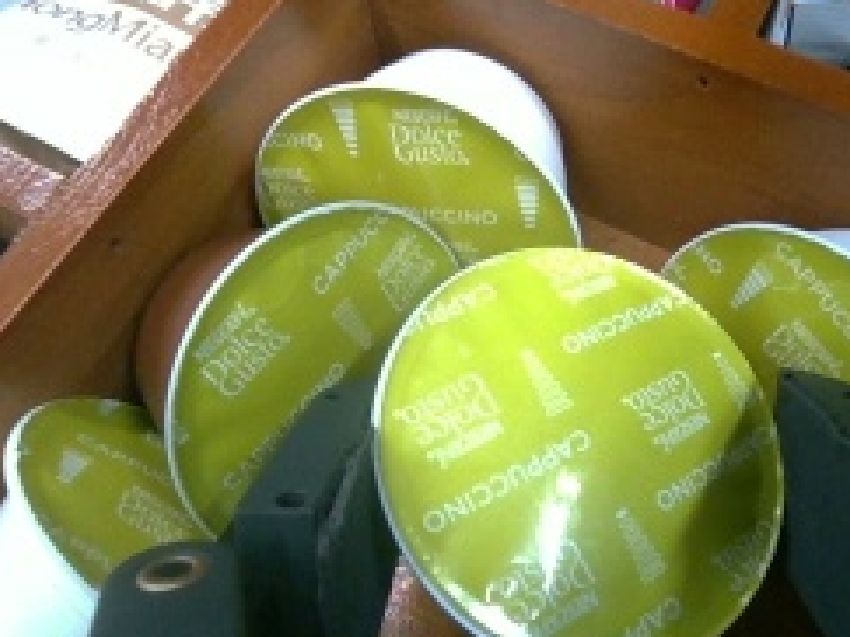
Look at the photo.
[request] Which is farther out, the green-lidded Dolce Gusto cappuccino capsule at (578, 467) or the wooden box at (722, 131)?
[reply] The wooden box.
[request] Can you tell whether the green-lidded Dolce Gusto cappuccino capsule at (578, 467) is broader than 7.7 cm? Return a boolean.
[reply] False
